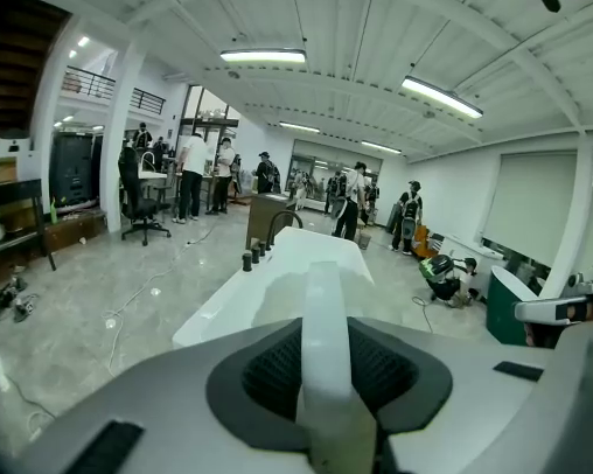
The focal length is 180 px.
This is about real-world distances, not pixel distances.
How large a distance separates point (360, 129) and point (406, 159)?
5.778 ft

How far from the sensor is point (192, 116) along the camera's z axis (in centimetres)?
483.0

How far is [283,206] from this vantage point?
2.066m

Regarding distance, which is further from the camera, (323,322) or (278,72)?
(278,72)

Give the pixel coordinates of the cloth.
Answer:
(327, 369)

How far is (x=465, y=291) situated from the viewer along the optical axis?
1.628m

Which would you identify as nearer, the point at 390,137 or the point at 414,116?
the point at 414,116

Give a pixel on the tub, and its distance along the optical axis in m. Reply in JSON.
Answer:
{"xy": [227, 301], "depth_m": 0.618}

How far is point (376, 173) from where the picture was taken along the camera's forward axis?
15.230 ft

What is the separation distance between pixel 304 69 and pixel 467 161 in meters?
3.685

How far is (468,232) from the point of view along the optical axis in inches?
94.35

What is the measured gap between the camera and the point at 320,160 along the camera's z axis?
4.846 metres

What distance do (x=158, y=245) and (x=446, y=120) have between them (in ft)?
14.936

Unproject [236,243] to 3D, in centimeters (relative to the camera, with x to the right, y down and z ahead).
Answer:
(-83.8, 9.0, 243.8)

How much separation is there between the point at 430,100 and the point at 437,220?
2692 millimetres

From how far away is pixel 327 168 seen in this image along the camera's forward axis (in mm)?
4873

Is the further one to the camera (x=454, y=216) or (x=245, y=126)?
(x=245, y=126)

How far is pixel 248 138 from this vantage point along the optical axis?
4844mm

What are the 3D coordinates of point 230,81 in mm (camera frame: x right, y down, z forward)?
(-1361, -2954, 2671)
